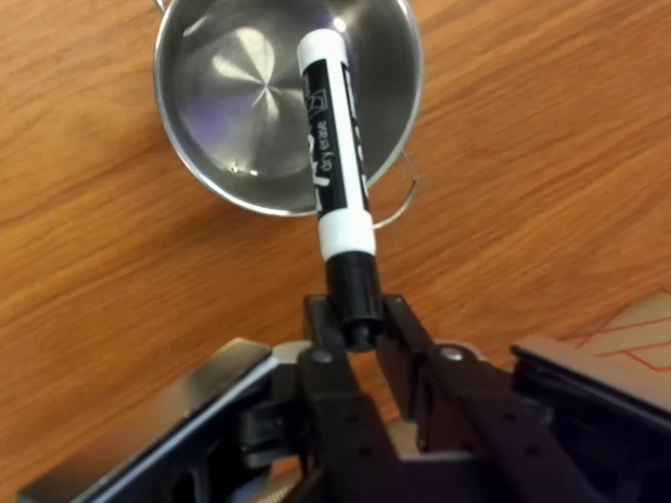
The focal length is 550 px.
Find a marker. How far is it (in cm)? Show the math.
Pixel: (347, 236)
Edge pixels: (316, 192), (366, 186)
Apparent size = √((366 - 316)² + (192 - 186)²) = 50 px
Physical size ≈ 1.5 cm
Distance = focal length · physical size / apparent size = 550 · 1.5 / 50 = 16.5 cm
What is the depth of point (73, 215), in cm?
25.6
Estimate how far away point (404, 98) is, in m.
0.184
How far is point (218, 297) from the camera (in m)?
0.278
